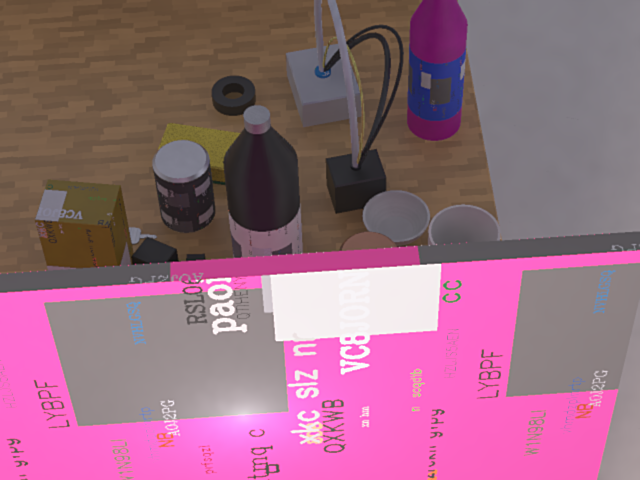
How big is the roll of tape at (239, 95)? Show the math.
Real span ≈ 6.1 cm
Edges: (212, 95), (255, 95)
Apparent span = 255 - 212 = 43 px
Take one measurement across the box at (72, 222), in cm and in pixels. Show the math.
Real span ≈ 11.5 cm
Edges: (36, 225), (126, 219)
Apparent span = √((126 - 36)² + (225 - 219)²) = 90 px
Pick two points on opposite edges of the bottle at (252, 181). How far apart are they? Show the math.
Real span ≈ 8.6 cm
Edges: (225, 183), (298, 178)
Apparent span = √((298 - 225)² + (183 - 178)²) = 73 px
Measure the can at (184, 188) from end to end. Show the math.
Real span ≈ 12.5 cm
Edges: (177, 141), (192, 232)
Apparent span = √((192 - 177)² + (232 - 141)²) = 92 px
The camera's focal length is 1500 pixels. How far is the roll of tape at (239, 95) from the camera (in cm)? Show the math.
Distance from the camera = focal length · real span / apparent span = 1500 · 6.1 / 43 = 212.8 cm
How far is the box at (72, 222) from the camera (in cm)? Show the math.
Distance from the camera = focal length · real span / apparent span = 1500 · 11.5 / 90 = 191.7 cm
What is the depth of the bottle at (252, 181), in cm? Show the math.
Distance from the camera = focal length · real span / apparent span = 1500 · 8.6 / 73 = 176.7 cm
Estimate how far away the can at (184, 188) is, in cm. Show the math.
Distance from the camera = focal length · real span / apparent span = 1500 · 12.5 / 92 = 203.8 cm
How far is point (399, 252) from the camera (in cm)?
122.2
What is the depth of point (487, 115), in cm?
327.1
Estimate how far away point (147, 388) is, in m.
1.325
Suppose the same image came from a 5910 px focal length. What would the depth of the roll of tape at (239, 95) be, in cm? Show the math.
Distance from the camera = focal length · real span / apparent span = 5910 · 6.1 / 43 = 838.4 cm
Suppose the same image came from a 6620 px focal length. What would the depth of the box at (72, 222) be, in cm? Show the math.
Distance from the camera = focal length · real span / apparent span = 6620 · 11.5 / 90 = 845.9 cm
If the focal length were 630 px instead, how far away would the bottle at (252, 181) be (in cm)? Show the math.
Distance from the camera = focal length · real span / apparent span = 630 · 8.6 / 73 = 74.2 cm
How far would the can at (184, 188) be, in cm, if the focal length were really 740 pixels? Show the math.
Distance from the camera = focal length · real span / apparent span = 740 · 12.5 / 92 = 100.5 cm
